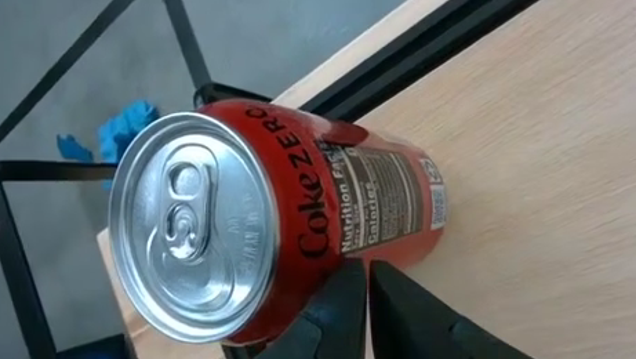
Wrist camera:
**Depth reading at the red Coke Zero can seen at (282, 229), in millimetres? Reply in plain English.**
Relative to the camera, the red Coke Zero can seen at (282, 229) sits at a depth of 97 mm.

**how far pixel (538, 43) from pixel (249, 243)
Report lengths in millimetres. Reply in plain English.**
Pixel (249, 243) lies at a distance from pixel (538, 43) of about 147 mm.

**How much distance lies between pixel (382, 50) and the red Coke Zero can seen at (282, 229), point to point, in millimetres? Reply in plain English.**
The distance separating pixel (382, 50) and the red Coke Zero can seen at (282, 229) is roughly 170 mm.

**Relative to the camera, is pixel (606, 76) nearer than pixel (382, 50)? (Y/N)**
Y

